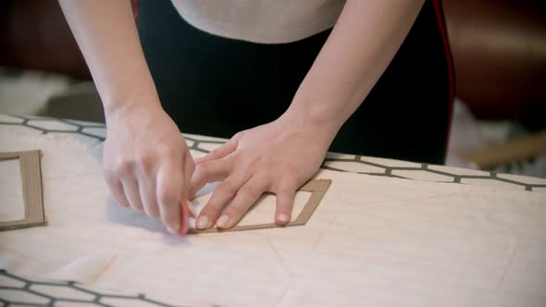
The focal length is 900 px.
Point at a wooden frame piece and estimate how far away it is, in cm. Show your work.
Position in the image: (299, 220)
Edge pixels: (188, 233), (328, 187)
Size in the image = sqrt((328 - 188)**2 + (233 - 187)**2) = 147 px
Physical size ~ 16.5 cm
Depth = focal length * physical size / size in the image = 900 * 16.5 / 147 = 101.0 cm
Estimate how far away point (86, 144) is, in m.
1.113
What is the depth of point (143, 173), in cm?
93.3
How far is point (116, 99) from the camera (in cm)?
100.1
